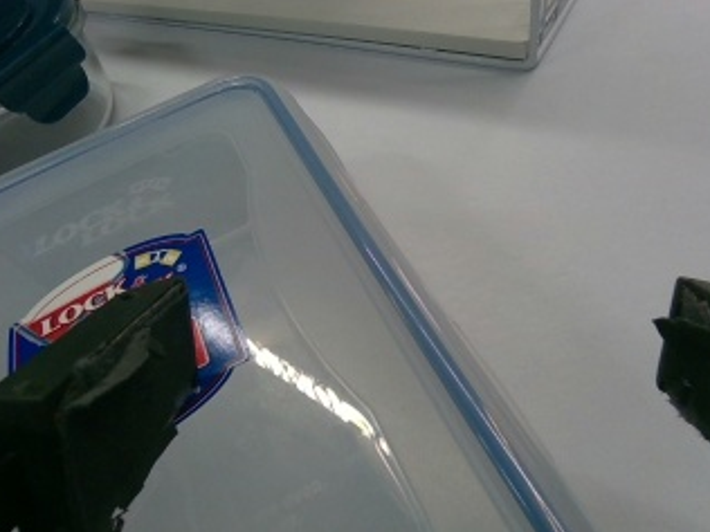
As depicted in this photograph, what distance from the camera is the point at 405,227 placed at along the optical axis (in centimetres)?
20.7

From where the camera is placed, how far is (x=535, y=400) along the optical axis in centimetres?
15.3

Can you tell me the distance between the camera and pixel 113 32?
38.6 cm

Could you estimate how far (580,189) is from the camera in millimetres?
197

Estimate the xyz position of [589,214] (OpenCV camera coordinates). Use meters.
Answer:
(0.093, -0.021, 0.189)

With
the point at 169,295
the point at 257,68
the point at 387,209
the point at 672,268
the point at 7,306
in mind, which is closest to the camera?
the point at 169,295

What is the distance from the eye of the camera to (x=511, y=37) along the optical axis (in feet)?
0.800

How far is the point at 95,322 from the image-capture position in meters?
0.077

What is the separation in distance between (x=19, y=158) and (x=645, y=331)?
0.343 m

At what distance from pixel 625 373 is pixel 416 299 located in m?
0.074

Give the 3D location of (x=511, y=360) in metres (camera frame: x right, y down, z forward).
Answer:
(0.053, 0.032, 0.162)

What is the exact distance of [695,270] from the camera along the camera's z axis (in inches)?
6.48

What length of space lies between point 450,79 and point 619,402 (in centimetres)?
18.3

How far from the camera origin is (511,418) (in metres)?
0.151

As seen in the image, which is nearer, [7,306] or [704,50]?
[7,306]

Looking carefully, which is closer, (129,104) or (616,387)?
(616,387)

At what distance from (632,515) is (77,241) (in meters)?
0.169

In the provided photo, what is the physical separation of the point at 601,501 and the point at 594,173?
0.129 m

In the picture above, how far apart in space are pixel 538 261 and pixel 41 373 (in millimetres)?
162

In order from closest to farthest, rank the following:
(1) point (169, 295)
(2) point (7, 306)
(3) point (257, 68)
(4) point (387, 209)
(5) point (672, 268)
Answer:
1. (1) point (169, 295)
2. (2) point (7, 306)
3. (5) point (672, 268)
4. (4) point (387, 209)
5. (3) point (257, 68)

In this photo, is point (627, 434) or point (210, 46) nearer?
point (627, 434)

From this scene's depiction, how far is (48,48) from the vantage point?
238 mm

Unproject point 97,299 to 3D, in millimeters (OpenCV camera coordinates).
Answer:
(-54, 7, 105)
